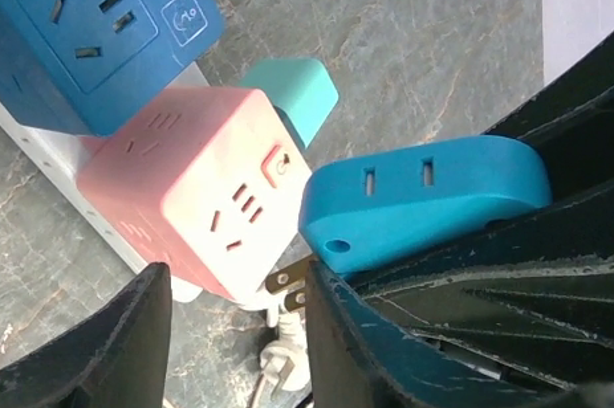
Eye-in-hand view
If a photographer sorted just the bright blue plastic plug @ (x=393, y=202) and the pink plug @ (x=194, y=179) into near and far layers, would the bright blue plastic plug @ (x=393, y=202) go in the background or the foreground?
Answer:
The foreground
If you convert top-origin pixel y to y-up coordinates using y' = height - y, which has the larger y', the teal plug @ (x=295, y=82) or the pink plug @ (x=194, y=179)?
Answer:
The teal plug
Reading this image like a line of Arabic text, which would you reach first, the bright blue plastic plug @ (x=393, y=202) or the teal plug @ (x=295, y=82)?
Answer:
The bright blue plastic plug
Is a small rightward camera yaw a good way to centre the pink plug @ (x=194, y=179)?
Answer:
No
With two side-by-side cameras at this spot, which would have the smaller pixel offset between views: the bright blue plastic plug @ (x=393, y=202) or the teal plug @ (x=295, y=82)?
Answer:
The teal plug
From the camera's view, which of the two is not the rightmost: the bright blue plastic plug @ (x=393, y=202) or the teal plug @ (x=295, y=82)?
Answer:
The teal plug
